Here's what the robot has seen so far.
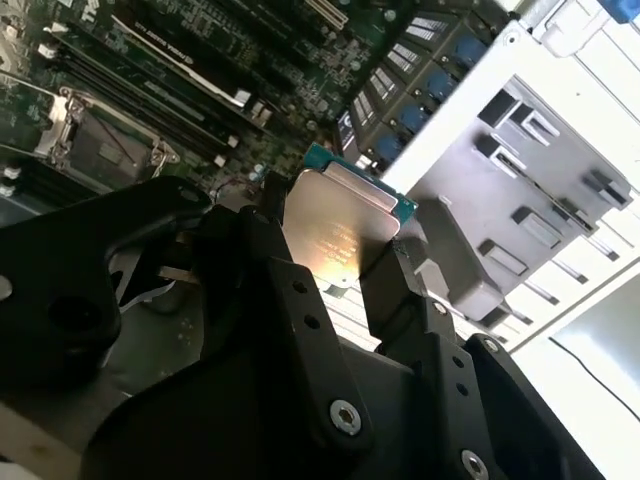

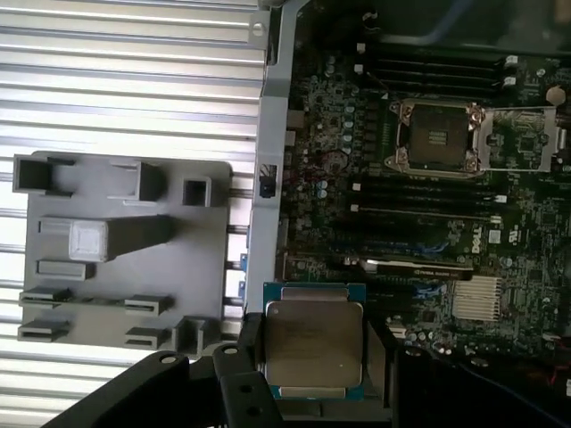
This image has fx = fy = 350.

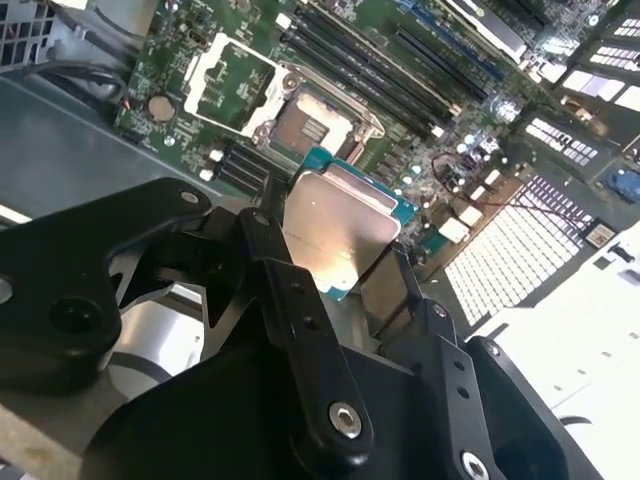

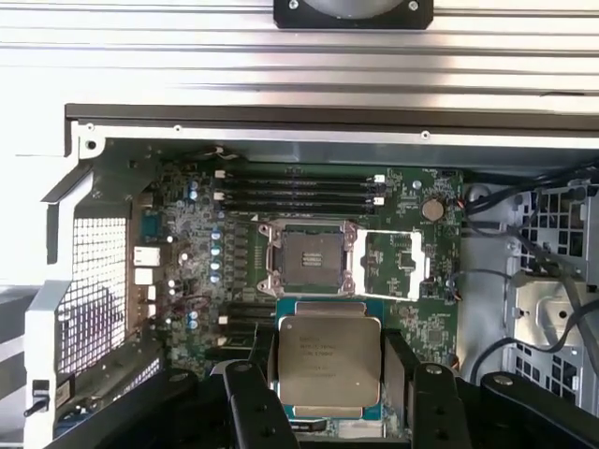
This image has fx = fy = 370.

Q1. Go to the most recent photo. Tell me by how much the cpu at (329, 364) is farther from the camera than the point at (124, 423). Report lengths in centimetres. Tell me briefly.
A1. About 7.2 cm.

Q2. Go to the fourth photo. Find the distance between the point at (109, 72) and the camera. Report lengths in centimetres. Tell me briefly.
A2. 37.6 cm from the camera.

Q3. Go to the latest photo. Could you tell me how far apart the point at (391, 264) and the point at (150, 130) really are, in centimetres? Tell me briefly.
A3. Roughly 24.6 cm in a straight line.

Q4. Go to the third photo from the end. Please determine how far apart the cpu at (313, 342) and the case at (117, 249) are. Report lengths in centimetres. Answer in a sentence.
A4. They're about 17.4 cm apart.

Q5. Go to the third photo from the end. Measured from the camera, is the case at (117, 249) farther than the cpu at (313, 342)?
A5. Yes.

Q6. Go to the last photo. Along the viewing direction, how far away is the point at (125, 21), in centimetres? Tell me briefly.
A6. Around 37.5 cm.

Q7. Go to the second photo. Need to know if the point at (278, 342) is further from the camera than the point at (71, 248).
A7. No.

